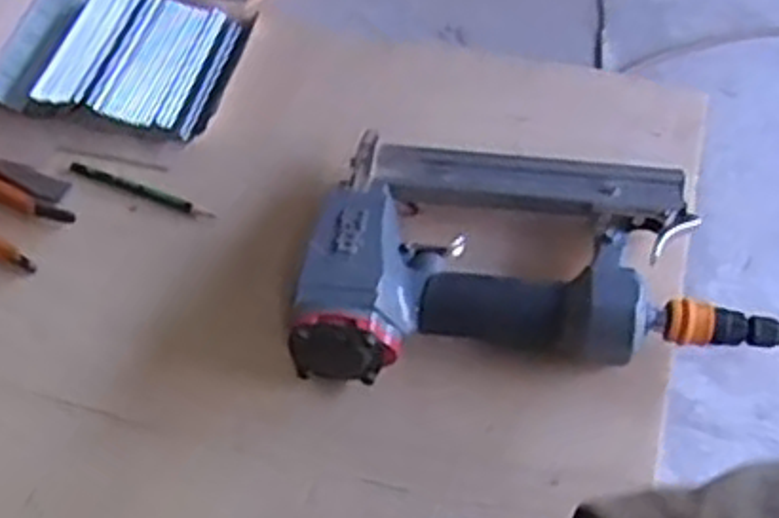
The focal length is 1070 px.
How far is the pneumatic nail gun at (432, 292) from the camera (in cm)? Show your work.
Opposite edges: (296, 273), (651, 313)
Real size across the line of sight ≈ 21.1 cm
Apparent size = sqrt((651 - 296)^2 + (313 - 273)^2) = 357 px
Depth = focal length * real size / apparent size = 1070 * 21.1 / 357 = 63.2 cm
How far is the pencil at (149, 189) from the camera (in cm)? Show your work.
Opposite edges: (69, 166), (212, 216)
Real size across the line of sight ≈ 9.8 cm
Apparent size = sqrt((212 - 69)^2 + (216 - 166)^2) = 151 px
Depth = focal length * real size / apparent size = 1070 * 9.8 / 151 = 69.4 cm
